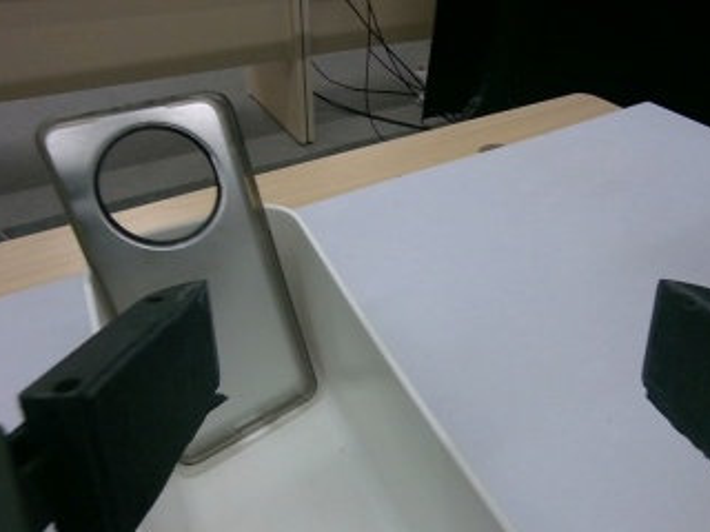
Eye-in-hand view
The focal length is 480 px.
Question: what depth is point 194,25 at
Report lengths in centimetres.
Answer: As far as I can tell, point 194,25 is 146.1 cm from the camera.

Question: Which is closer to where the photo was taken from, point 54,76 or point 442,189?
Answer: Measured from the camera, the closer of point 54,76 and point 442,189 is point 442,189.

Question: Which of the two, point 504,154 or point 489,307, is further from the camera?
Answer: In terms of distance to the camera, between point 504,154 and point 489,307 the larger belongs to point 504,154.

